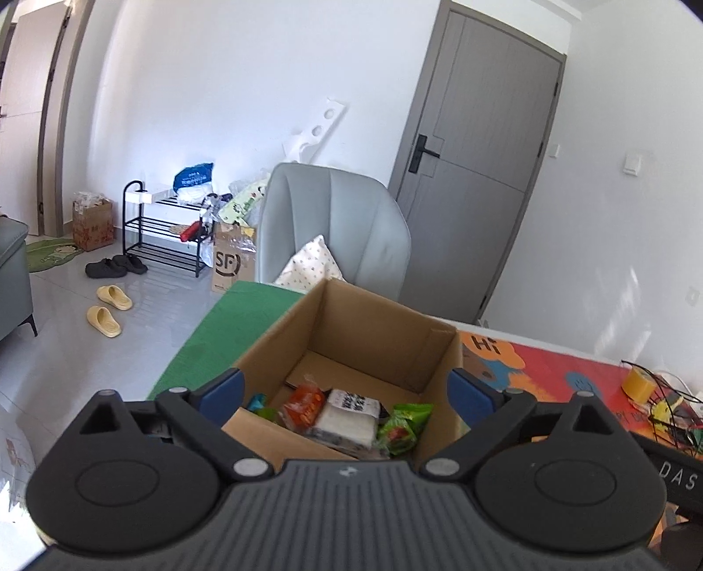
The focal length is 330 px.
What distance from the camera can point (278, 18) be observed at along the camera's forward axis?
1357 millimetres

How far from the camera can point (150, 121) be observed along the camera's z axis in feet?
5.350

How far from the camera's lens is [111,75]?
4.757 feet

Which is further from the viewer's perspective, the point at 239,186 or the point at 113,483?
the point at 239,186

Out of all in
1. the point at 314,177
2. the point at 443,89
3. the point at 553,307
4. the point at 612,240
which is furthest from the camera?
the point at 443,89

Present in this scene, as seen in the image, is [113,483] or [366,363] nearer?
[113,483]

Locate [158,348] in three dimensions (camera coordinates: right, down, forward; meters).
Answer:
(-0.840, 0.244, 1.272)

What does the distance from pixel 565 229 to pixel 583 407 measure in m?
1.657

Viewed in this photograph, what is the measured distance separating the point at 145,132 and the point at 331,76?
125.8 centimetres

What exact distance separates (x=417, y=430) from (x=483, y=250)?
1866 millimetres

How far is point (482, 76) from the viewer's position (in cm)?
145.3

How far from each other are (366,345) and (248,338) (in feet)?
0.465

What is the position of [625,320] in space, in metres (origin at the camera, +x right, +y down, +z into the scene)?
(1.011, 0.097, 0.864)

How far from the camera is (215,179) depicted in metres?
1.803

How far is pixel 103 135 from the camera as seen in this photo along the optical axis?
1652 mm

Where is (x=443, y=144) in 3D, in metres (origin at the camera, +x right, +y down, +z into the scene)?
(0.548, -0.845, 1.658)

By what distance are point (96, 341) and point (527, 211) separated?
242.9cm

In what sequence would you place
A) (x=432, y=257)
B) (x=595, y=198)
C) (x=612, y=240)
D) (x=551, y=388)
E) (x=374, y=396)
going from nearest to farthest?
(x=374, y=396)
(x=551, y=388)
(x=612, y=240)
(x=595, y=198)
(x=432, y=257)

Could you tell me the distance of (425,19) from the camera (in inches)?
52.12

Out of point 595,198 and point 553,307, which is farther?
point 553,307

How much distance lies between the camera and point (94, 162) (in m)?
1.738

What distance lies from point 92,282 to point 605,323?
8.375 ft

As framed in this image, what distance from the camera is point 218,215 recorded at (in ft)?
5.048
